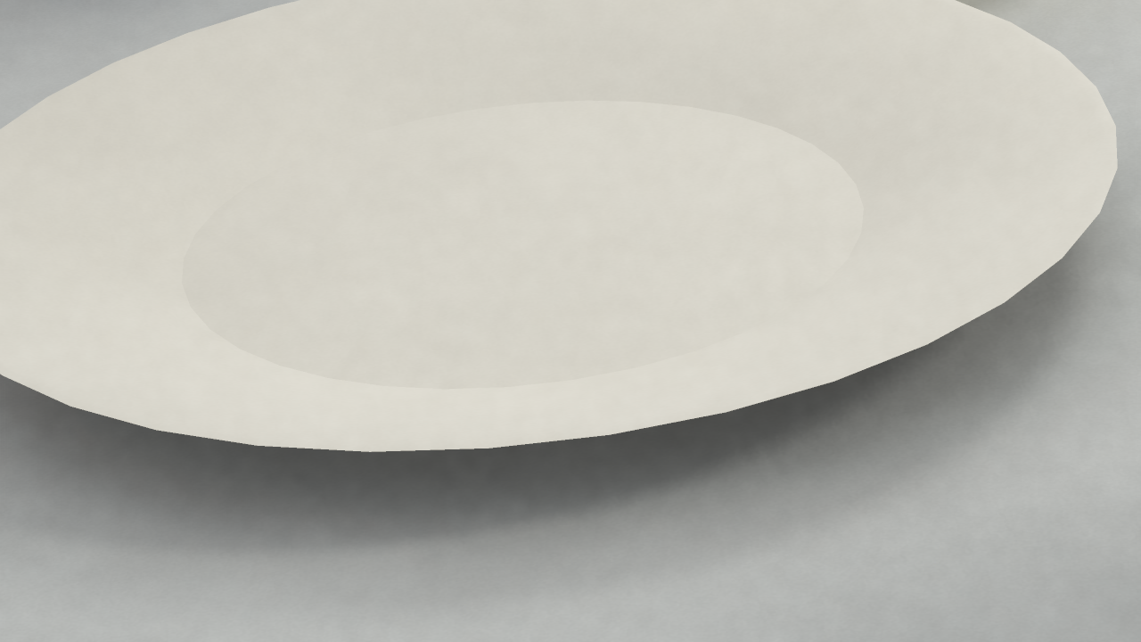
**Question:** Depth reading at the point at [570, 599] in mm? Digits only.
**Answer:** 674

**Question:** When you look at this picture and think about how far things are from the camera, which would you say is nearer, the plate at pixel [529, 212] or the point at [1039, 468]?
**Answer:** point at [1039, 468]

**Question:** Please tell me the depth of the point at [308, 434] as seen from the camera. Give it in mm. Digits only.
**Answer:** 703

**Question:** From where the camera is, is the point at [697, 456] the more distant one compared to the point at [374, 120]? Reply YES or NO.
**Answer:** NO

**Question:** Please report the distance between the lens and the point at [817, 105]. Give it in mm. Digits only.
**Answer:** 848

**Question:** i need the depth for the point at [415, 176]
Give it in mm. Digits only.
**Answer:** 841

